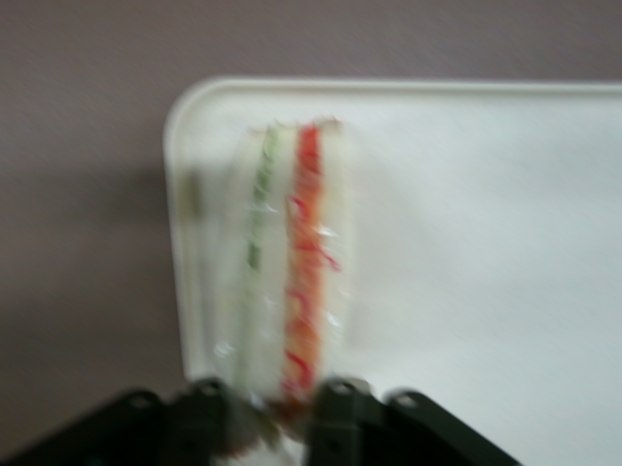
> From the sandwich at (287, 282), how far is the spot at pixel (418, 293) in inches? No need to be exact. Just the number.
5
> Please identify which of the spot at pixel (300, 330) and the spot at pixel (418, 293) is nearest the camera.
spot at pixel (300, 330)
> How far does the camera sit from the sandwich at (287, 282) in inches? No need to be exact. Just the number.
5
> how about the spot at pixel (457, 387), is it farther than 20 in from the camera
nope
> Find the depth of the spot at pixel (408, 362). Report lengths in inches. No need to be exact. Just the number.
9
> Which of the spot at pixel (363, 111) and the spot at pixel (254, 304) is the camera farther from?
spot at pixel (363, 111)
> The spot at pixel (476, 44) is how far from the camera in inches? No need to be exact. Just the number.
8
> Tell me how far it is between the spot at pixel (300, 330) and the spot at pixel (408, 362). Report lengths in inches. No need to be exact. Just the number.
5
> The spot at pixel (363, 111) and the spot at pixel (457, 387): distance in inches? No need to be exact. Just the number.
7
